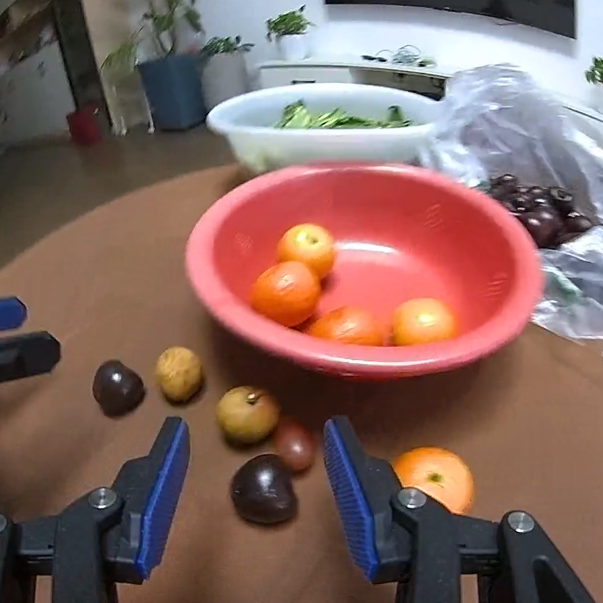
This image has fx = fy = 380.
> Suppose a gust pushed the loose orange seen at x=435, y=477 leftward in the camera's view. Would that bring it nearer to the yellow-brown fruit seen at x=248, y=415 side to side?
yes
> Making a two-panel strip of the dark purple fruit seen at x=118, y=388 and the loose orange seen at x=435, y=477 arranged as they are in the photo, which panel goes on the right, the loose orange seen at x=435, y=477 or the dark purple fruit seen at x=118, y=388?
the loose orange
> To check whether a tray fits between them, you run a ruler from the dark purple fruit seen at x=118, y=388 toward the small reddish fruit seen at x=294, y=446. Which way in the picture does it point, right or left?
right
